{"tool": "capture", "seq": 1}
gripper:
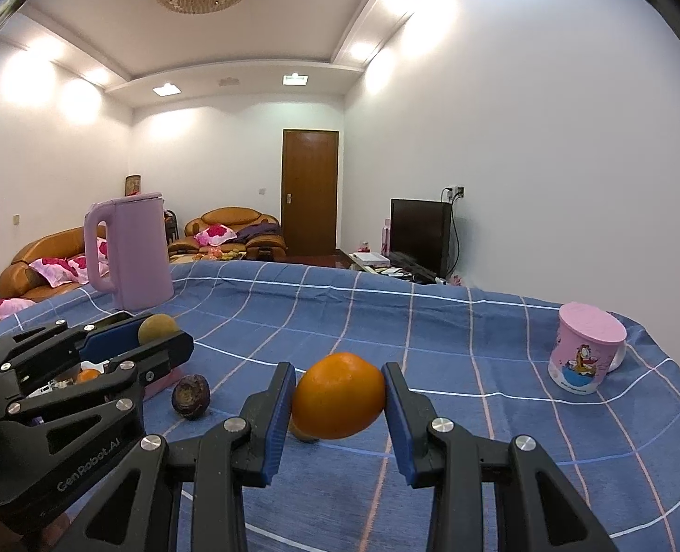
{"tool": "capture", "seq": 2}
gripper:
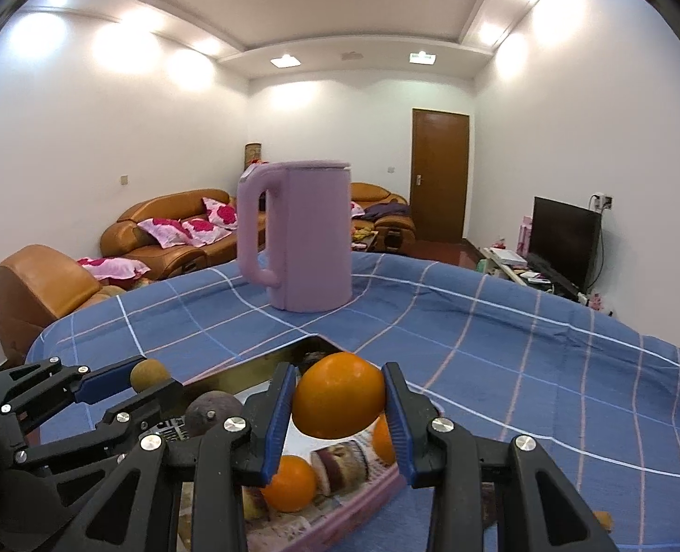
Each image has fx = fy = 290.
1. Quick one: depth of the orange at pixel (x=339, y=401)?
0.10 meters, roughly.
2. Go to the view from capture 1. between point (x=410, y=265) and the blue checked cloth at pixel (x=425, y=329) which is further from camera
Point (x=410, y=265).
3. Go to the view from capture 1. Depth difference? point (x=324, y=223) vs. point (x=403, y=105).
I'd say 2.35 meters.
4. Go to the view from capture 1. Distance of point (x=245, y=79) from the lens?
Somewhere near 3.25 meters.
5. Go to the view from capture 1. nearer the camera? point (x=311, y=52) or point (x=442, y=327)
point (x=442, y=327)
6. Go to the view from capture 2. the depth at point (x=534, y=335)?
Approximately 0.30 meters.
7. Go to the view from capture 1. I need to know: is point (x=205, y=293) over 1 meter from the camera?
No.
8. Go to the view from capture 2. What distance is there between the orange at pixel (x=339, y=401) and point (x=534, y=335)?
Estimated: 0.32 meters.
